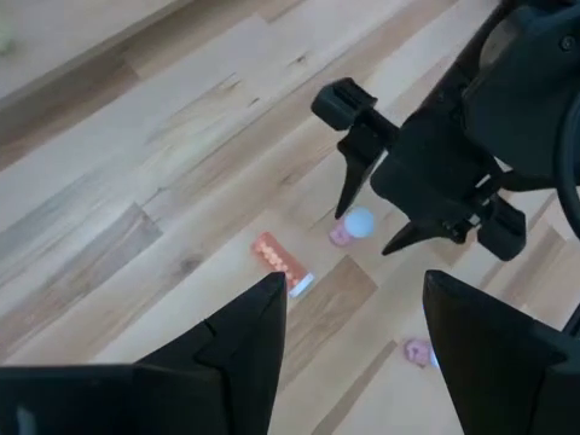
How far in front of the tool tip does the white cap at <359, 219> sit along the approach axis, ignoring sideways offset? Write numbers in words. twenty-two centimetres
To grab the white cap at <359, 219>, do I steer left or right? right
